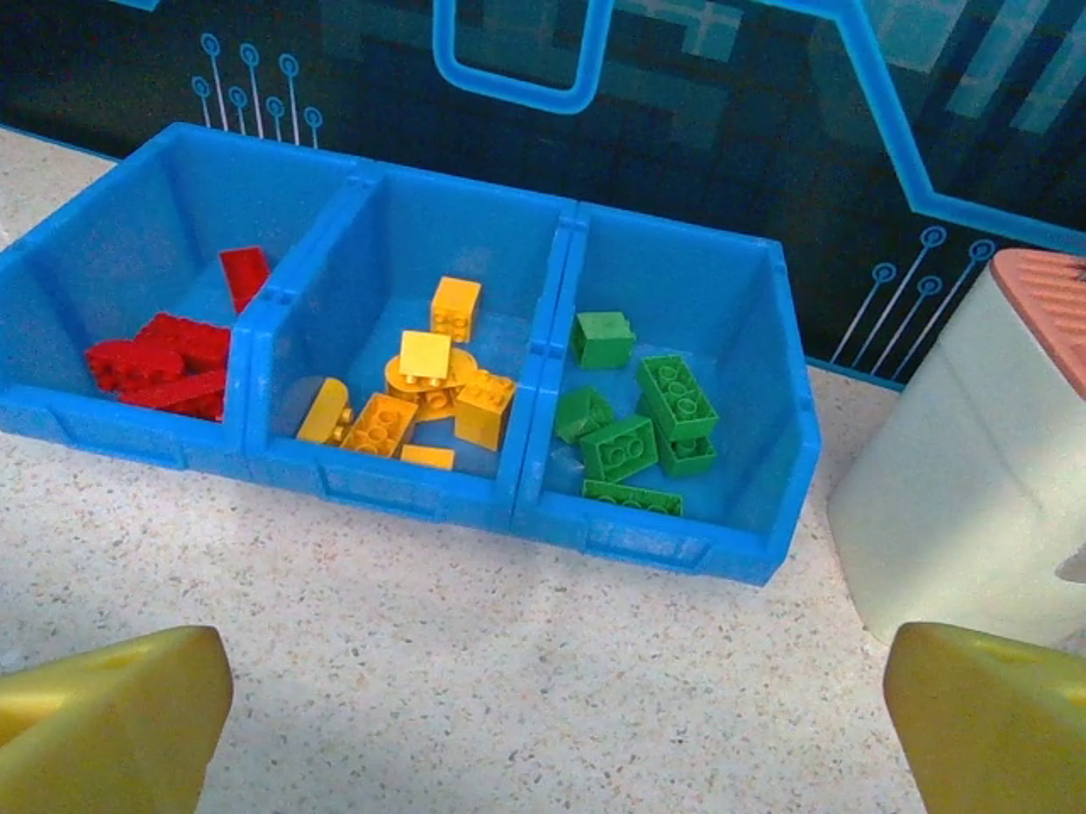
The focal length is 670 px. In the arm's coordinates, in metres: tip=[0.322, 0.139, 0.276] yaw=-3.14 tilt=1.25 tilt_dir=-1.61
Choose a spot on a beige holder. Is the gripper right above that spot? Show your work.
Beige holder: at (959, 492)
Going straight down, the gripper lands: below the picture
Offset right in the picture ≈ 0.225 m
Offset up in the picture ≈ 0.165 m
Picture right, in the arm's axes = (cos(yaw), sin(yaw)) = (cos(-3.14), sin(-3.14)) = (-1.000, -0.002)
Picture up, in the arm's axes = (-sin(yaw), cos(yaw)) = (0.002, -1.000)
Move = offset right * picture right + offset up * picture up = 0.225 * (-1.000, -0.002) + 0.165 * (0.002, -1.000) = (-0.225, -0.165) m
Target = tip + move = (0.322, 0.139) + (-0.225, -0.165) = (0.097, -0.026) m
Distance to move = sqrt((-0.225)^2 + (-0.165)^2) = 0.279 m
Lined up (within 0.02 m)? 0.279 >= 0.02, so no
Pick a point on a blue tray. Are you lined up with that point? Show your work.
Blue tray: at (408, 484)
Going straight down, the gripper lands: below the picture
Offset right in the picture ≈ -0.051 m
Offset up in the picture ≈ 0.191 m
Picture right, in the arm's axes = (cos(yaw), sin(yaw)) = (cos(-3.14), sin(-3.14)) = (-1.000, -0.002)
Picture up, in the arm's axes = (-sin(yaw), cos(yaw)) = (0.002, -1.000)
Move = offset right * picture right + offset up * picture up = -0.051 * (-1.000, -0.002) + 0.191 * (0.002, -1.000) = (0.051, -0.191) m
Target = tip + move = (0.322, 0.139) + (0.051, -0.191) = (0.373, -0.052) m
Distance to move = sqrt(0.051^2 + (-0.191)^2) = 0.198 m
Lined up (within 0.02 m)? 0.198 >= 0.02, so no
